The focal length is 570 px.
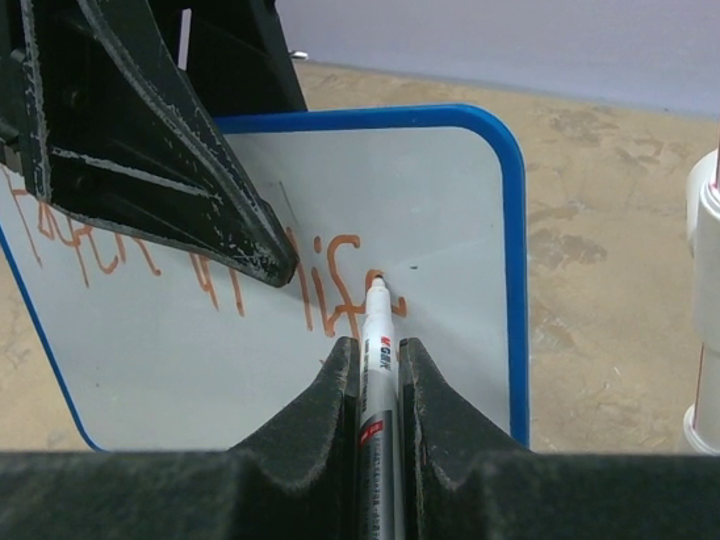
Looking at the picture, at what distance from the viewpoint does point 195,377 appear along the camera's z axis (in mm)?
286

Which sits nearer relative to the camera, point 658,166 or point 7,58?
point 7,58

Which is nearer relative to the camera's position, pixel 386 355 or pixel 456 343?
pixel 386 355

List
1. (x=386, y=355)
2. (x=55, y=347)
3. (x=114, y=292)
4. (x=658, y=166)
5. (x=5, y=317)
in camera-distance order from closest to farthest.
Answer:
(x=386, y=355) → (x=114, y=292) → (x=55, y=347) → (x=658, y=166) → (x=5, y=317)

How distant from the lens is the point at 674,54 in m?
0.499

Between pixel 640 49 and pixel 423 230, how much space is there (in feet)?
1.474

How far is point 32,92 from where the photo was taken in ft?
0.535

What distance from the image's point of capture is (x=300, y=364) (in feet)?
0.796

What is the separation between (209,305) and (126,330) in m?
0.068

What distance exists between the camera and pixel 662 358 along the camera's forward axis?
330mm

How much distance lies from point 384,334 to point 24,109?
12.2 cm

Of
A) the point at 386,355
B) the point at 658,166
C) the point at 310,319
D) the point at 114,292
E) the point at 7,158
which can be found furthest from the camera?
the point at 658,166

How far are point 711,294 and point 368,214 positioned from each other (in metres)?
0.114

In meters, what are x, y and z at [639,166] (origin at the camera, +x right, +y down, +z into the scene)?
(0.229, -0.085, 0.458)

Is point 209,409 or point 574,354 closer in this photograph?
point 209,409

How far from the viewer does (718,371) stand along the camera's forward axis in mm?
202

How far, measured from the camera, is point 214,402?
11.23 inches

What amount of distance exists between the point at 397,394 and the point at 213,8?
145 millimetres

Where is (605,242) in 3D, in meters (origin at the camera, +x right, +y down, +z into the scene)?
(0.179, -0.020, 0.409)

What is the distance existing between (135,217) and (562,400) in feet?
0.843

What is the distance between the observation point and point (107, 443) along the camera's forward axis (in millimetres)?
364

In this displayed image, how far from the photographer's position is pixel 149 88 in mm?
157

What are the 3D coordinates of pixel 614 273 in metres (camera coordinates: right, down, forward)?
(0.176, 0.003, 0.386)
